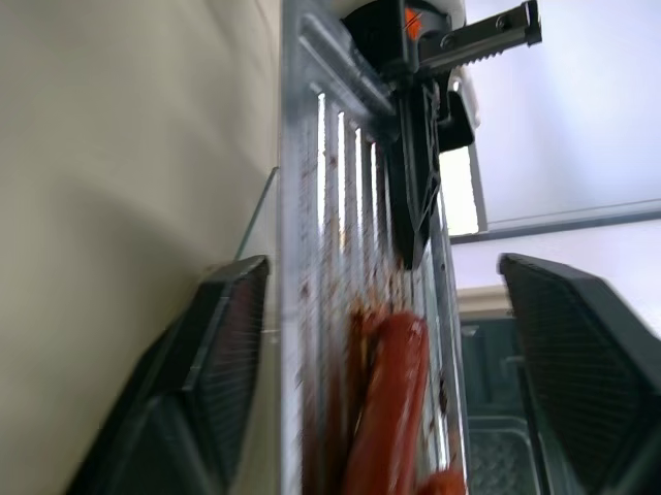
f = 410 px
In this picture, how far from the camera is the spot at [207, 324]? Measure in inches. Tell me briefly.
The distance from the camera to the spot at [207, 324] is 2.6 inches.
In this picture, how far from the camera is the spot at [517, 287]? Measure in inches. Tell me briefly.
The distance from the camera to the spot at [517, 287] is 3.6 inches.
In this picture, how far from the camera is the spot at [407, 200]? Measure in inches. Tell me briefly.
The distance from the camera to the spot at [407, 200] is 6.4 inches.
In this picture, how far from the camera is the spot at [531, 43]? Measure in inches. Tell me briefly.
The distance from the camera to the spot at [531, 43] is 5.8 inches.
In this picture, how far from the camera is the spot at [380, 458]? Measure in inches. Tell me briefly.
The distance from the camera to the spot at [380, 458] is 4.1 inches.
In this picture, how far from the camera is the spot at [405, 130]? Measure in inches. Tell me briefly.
The distance from the camera to the spot at [405, 130] is 6.6 inches.
